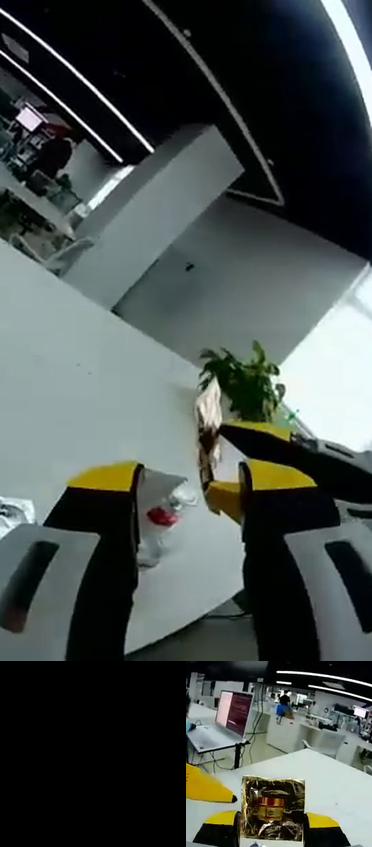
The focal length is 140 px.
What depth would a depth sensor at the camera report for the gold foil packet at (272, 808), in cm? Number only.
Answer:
12.0
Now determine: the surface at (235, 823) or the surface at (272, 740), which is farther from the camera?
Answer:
surface at (272, 740)
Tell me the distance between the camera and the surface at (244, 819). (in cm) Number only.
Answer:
11.4
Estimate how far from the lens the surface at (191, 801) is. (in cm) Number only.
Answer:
41.4
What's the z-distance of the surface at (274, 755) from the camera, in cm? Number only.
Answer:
285.2
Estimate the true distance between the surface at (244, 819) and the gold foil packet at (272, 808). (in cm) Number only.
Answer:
2.7
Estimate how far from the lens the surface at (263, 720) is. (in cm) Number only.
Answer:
399.0
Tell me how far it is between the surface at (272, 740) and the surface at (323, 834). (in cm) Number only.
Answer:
319.8
